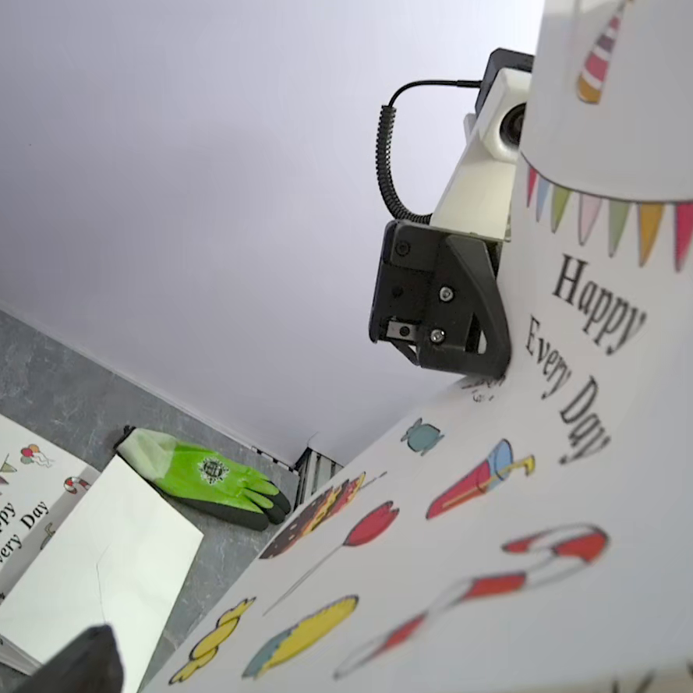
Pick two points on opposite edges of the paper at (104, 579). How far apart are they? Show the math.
Real span ≈ 13.8 cm
Endpoints: (50, 541), (165, 623)
Span in pixels = √((165 − 50)² + (623 − 541)²) = 141 px
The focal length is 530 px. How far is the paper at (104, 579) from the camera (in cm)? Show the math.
Depth = focal length × real span ÷ span in pixels = 530 × 13.8 ÷ 141 = 51.9 cm
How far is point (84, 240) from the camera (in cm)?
71.2
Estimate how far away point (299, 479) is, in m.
0.84
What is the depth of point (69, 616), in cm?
47.5
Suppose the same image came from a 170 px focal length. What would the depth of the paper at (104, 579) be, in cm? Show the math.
Depth = focal length × real span ÷ span in pixels = 170 × 13.8 ÷ 141 = 16.6 cm
